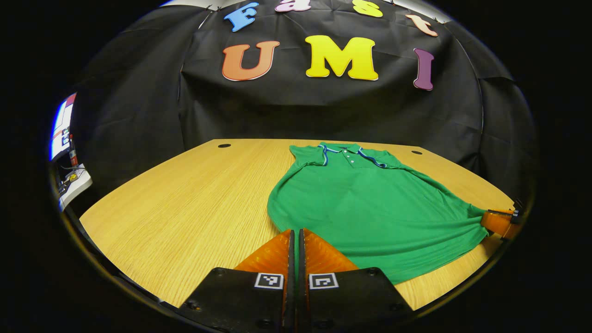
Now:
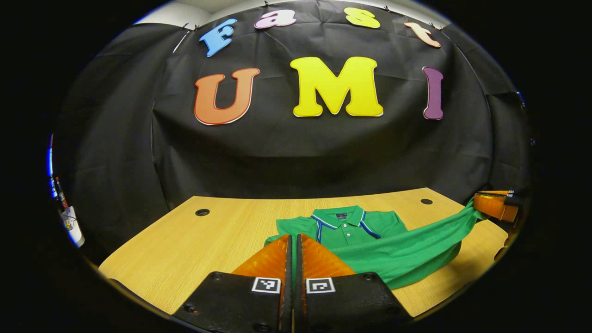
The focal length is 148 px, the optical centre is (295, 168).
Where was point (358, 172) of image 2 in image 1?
[356, 123]
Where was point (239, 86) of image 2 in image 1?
[262, 53]
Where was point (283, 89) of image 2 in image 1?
[298, 57]
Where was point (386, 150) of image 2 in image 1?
[380, 108]
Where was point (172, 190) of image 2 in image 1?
[192, 136]
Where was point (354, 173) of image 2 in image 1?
[353, 123]
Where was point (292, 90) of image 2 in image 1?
[305, 58]
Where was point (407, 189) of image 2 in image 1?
[400, 144]
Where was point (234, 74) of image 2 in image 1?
[258, 44]
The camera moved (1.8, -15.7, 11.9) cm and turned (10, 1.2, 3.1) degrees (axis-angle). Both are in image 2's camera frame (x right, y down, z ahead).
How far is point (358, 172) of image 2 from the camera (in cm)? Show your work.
Match in image 1: (356, 123)
Lens distortion: too large to triangulate
Estimated depth ≈ 52.8 cm
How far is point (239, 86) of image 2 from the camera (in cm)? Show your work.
Match in image 1: (262, 53)
Lens distortion: too large to triangulate
Estimated depth ≈ 46.5 cm
